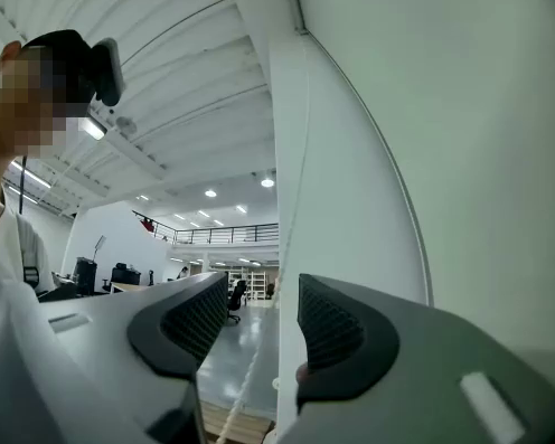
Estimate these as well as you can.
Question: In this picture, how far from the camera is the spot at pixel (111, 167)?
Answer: 184.8 centimetres

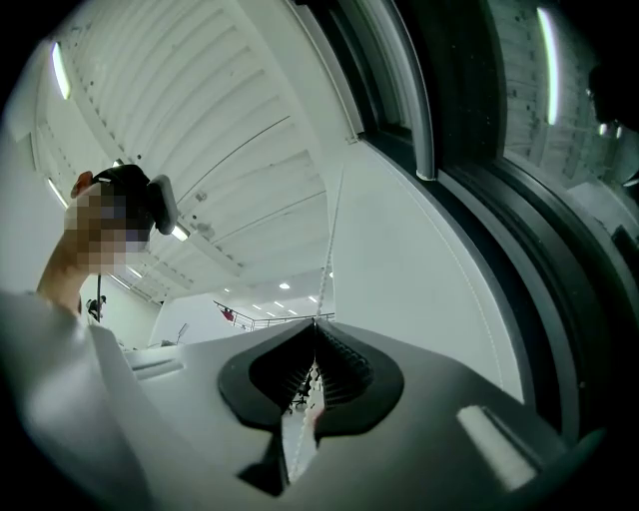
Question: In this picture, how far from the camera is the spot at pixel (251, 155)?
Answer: 107.8 centimetres

